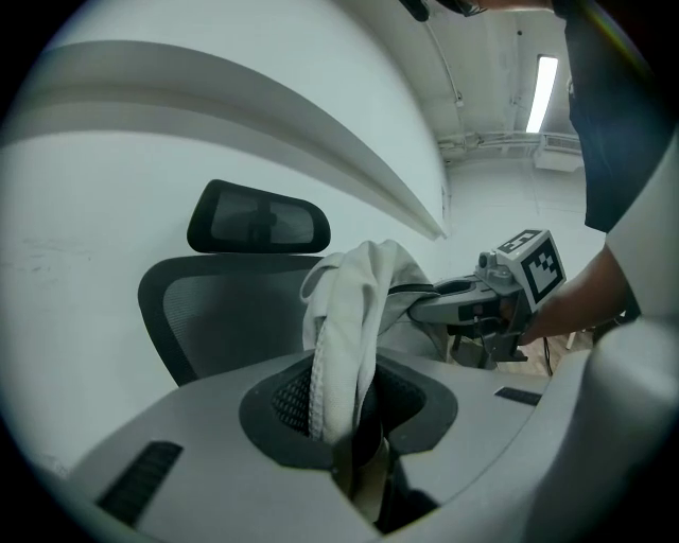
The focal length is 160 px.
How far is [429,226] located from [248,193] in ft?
6.949

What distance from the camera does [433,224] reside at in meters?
1.766

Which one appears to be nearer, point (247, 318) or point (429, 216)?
point (247, 318)

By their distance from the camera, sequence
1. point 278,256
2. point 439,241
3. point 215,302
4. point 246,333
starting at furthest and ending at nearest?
point 439,241 > point 278,256 > point 246,333 > point 215,302

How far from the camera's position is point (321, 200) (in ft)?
1.938

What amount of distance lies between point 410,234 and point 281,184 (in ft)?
4.018

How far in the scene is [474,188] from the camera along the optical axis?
2396 millimetres

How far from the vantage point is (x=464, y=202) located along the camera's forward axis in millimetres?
2581

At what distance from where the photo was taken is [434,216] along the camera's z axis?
155.7cm

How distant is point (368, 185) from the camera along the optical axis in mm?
831

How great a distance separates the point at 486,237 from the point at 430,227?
5.455 feet

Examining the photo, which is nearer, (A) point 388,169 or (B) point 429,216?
(A) point 388,169

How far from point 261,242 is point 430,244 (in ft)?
7.081

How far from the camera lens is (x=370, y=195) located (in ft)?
2.801

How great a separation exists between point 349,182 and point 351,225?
210 mm

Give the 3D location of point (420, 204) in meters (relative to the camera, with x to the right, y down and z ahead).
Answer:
(0.647, -0.530, 1.148)

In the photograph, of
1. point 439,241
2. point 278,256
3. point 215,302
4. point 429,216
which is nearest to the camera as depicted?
point 215,302

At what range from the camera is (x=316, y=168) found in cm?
55.8

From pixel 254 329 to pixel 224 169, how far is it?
0.416m

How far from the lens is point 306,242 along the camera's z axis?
1.463 feet

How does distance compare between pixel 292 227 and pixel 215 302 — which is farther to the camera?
pixel 292 227

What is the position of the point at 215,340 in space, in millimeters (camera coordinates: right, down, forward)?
(-250, 143, 260)

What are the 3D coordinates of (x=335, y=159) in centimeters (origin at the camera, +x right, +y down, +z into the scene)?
(-1.8, -49.0, 62.5)
